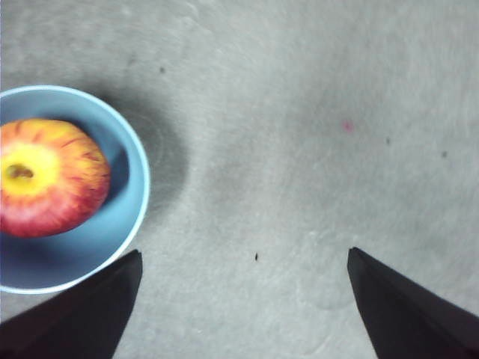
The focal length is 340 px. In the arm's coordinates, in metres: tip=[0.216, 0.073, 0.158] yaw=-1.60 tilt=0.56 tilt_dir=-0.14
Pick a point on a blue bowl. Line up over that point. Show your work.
Blue bowl: at (43, 265)
Spot straight below the gripper: (232, 250)
Error right in the picture ≈ -0.118 m
Error up in the picture ≈ -0.008 m
Picture right, in the arm's axes = (cos(yaw), sin(yaw)) = (cos(-1.60), sin(-1.60)) = (-0.029, -1.000)
Picture up, in the arm's axes = (-sin(yaw), cos(yaw)) = (1.000, -0.029)
Move = error right * picture right + error up * picture up = -0.118 * (-0.029, -1.000) + (-0.008) * (1.000, -0.029) = (-0.005, 0.118) m
Goal = tip + move = (0.216, 0.073) + (-0.005, 0.118) = (0.211, 0.191) m
Length of the move = sqrt((-0.005)^2 + 0.118^2) = 0.118 m
Lined up before moving (within 0.02 m)? 0.118 >= 0.02, so no
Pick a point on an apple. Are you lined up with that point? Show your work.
Apple: at (55, 170)
Spot straight below the gripper: (232, 250)
Error right in the picture ≈ -0.101 m
Error up in the picture ≈ 0.045 m
Picture right, in the arm's axes = (cos(yaw), sin(yaw)) = (cos(-1.60), sin(-1.60)) = (-0.029, -1.000)
Picture up, in the arm's axes = (-sin(yaw), cos(yaw)) = (1.000, -0.029)
Move = error right * picture right + error up * picture up = -0.101 * (-0.029, -1.000) + 0.045 * (1.000, -0.029) = (0.048, 0.100) m
Goal = tip + move = (0.216, 0.073) + (0.048, 0.100) = (0.264, 0.173) m
Length of the move = sqrt(0.048^2 + 0.100^2) = 0.111 m
Lined up (within 0.02 m)? 0.111 >= 0.02, so no
